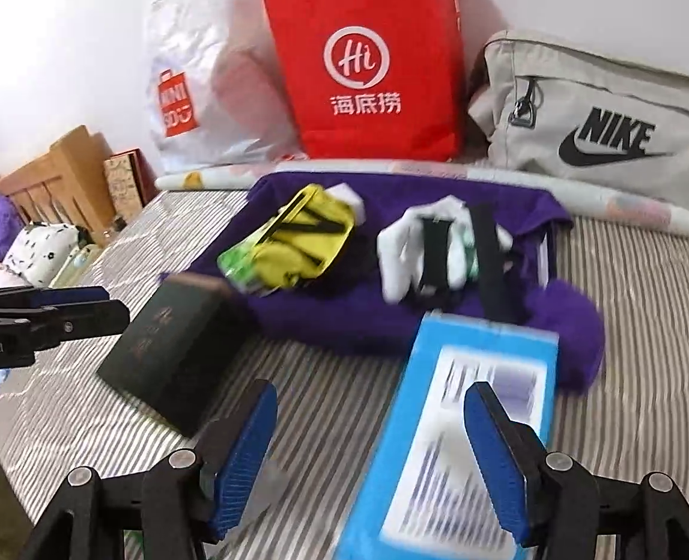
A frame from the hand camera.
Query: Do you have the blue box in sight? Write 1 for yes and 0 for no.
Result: 1
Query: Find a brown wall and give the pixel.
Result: I don't see a brown wall.
